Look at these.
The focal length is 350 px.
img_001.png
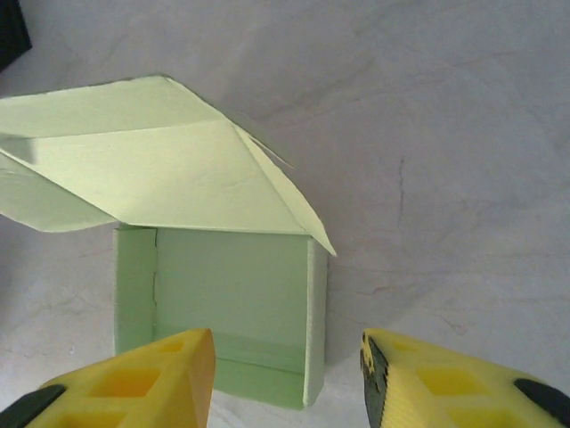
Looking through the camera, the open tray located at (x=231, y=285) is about 268 mm away.
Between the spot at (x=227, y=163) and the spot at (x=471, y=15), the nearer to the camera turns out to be the spot at (x=227, y=163).
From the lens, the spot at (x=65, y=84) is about 329 mm away.
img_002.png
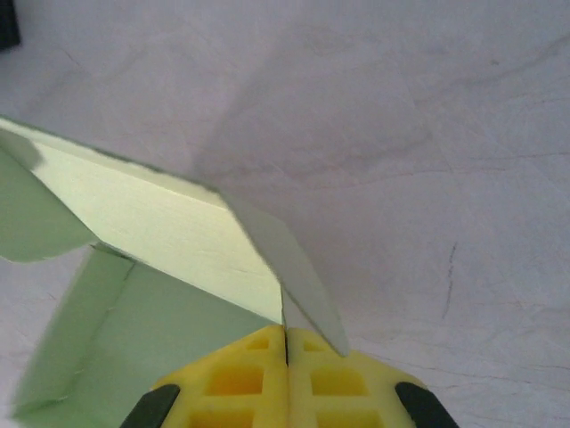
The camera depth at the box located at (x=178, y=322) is 229 mm.
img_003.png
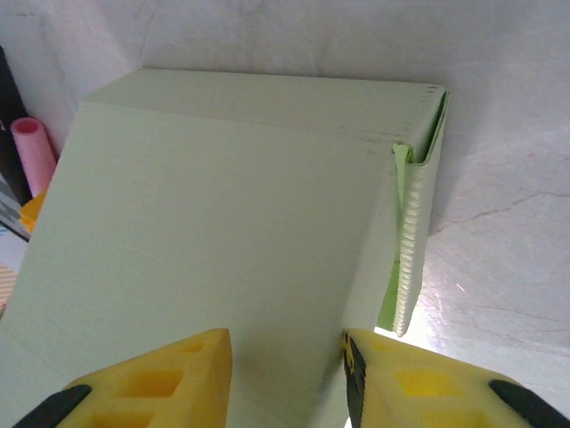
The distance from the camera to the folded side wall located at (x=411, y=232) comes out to 118 mm.
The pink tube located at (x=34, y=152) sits 292 mm from the camera.
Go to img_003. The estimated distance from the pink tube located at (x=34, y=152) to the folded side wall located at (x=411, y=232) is 312 mm.
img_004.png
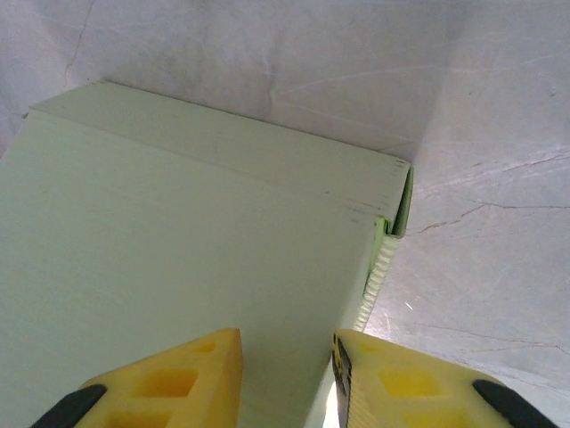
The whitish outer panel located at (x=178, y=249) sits 109 mm from the camera.
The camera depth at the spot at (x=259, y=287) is 101 mm.
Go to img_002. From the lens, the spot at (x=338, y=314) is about 213 mm away.
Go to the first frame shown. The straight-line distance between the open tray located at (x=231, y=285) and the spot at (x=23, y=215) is 143 mm.
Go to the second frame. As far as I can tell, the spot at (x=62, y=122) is 277 mm from the camera.
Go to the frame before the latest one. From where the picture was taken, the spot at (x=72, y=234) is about 137 mm away.
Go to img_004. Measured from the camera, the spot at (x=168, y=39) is 139 mm away.
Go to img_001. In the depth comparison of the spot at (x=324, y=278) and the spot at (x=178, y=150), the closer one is the spot at (x=178, y=150).
